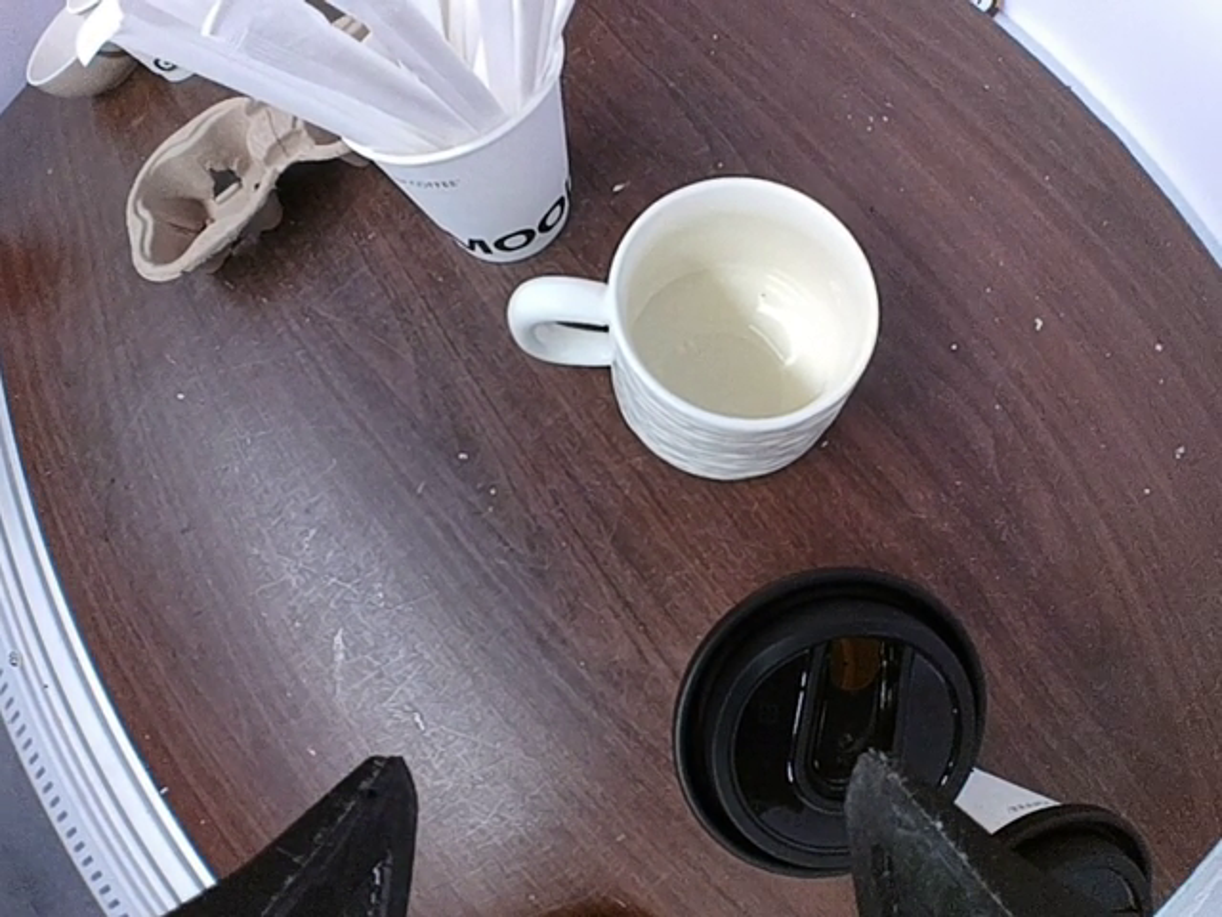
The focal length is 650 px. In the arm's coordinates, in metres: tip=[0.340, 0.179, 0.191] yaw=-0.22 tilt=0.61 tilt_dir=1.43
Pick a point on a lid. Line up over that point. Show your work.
Lid: at (837, 663)
Going straight down, the gripper lands at: (655, 663)
Error right in the picture ≈ 0.048 m
Error up in the picture ≈ 0.014 m
Picture right, in the arm's axes = (cos(yaw), sin(yaw)) = (cos(-0.22), sin(-0.22)) = (0.976, -0.218)
Picture up, in the arm's axes = (-sin(yaw), cos(yaw)) = (0.218, 0.976)
Move = error right · picture right + error up · picture up = 0.048 · (0.976, -0.218) + 0.014 · (0.218, 0.976) = (0.050, 0.003) m
Goal = tip + move = (0.340, 0.179) + (0.050, 0.003) = (0.390, 0.182) m
Distance to move = √(0.050² + 0.003²) = 0.050 m
Lined up to begin with (within 0.02 m)? 0.050 ≥ 0.02, so no
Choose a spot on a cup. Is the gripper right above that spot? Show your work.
Cup: at (732, 323)
Going straight down, the gripper lands at: (655, 663)
Error right in the picture ≈ 0.039 m
Error up in the picture ≈ 0.147 m
Picture right, in the arm's axes = (cos(yaw), sin(yaw)) = (cos(-0.22), sin(-0.22)) = (0.976, -0.218)
Picture up, in the arm's axes = (-sin(yaw), cos(yaw)) = (0.218, 0.976)
Move = error right · picture right + error up · picture up = 0.039 · (0.976, -0.218) + 0.147 · (0.218, 0.976) = (0.070, 0.135) m
Goal = tip + move = (0.340, 0.179) + (0.070, 0.135) = (0.410, 0.314) m
Distance to move = √(0.070² + 0.135²) = 0.152 m
Lined up (within 0.02 m)? 0.152 ≥ 0.02, so no
